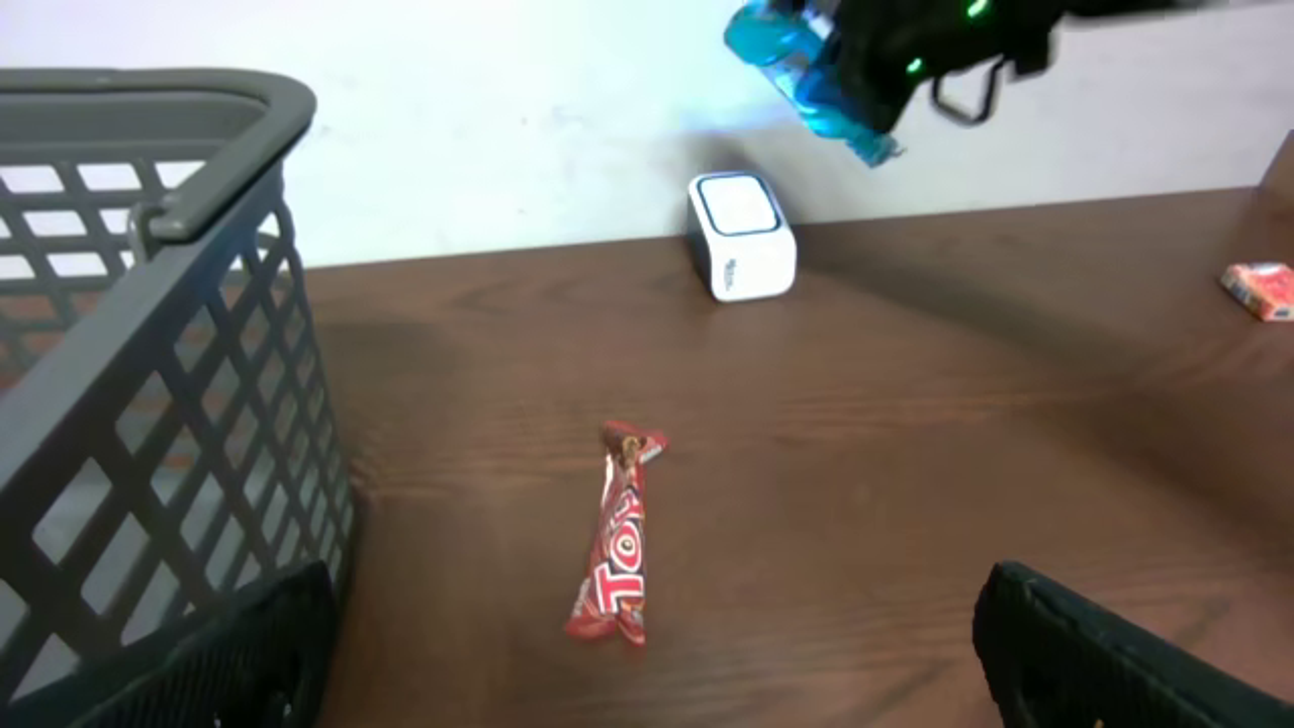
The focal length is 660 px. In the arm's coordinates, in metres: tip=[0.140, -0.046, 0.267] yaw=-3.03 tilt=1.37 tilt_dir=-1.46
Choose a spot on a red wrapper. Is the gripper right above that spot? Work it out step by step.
Red wrapper: pixel (613, 589)
Spot straight below the gripper: below the image
Offset right in the image ~ -0.018 m
Offset up in the image ~ 0.166 m
Image right, in the arm's axes = (cos(yaw), sin(yaw)) = (cos(-3.03), sin(-3.03)) = (-0.994, -0.111)
Image up, in the arm's axes = (-sin(yaw), cos(yaw)) = (0.111, -0.994)
Move = offset right * image right + offset up * image up = -0.018 * (-0.994, -0.111) + 0.166 * (0.111, -0.994) = (0.036, -0.163) m
Goal = tip + move = (0.140, -0.046) + (0.036, -0.163) = (0.176, -0.209) m
Distance to move = sqrt(0.036**2 + (-0.163)**2) = 0.167 m
Lined up (within 0.02 m)? 0.167 >= 0.02, so no
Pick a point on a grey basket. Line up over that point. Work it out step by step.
Grey basket: pixel (176, 488)
Spot straight below the gripper: below the image
Offset right in the image ~ -0.151 m
Offset up in the image ~ 0.085 m
Image right, in the arm's axes = (cos(yaw), sin(yaw)) = (cos(-3.03), sin(-3.03)) = (-0.994, -0.111)
Image up, in the arm's axes = (-sin(yaw), cos(yaw)) = (0.111, -0.994)
Move = offset right * image right + offset up * image up = -0.151 * (-0.994, -0.111) + 0.085 * (0.111, -0.994) = (0.160, -0.068) m
Goal = tip + move = (0.140, -0.046) + (0.160, -0.068) = (0.300, -0.114) m
Distance to move = sqrt(0.160**2 + (-0.068)**2) = 0.174 m
Lined up to begin with (within 0.02 m)? 0.174 >= 0.02, so no
